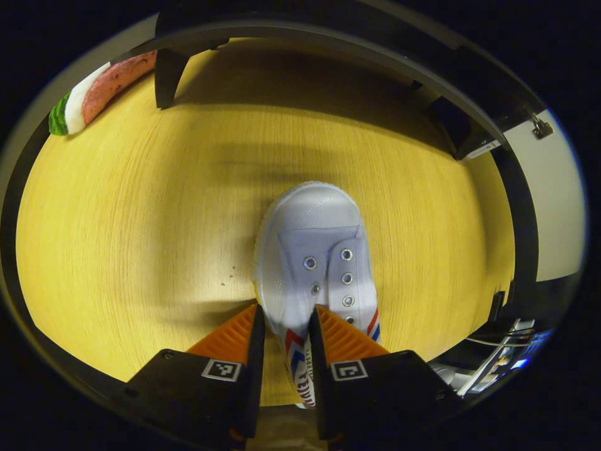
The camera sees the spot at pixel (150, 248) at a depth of 13.0 centimeters.
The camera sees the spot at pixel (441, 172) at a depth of 23.5 centimeters.
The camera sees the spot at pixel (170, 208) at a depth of 14.1 centimeters.
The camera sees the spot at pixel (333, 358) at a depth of 7.8 centimeters.
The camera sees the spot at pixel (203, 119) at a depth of 16.3 centimeters.
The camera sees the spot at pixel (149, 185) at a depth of 13.8 centimeters.
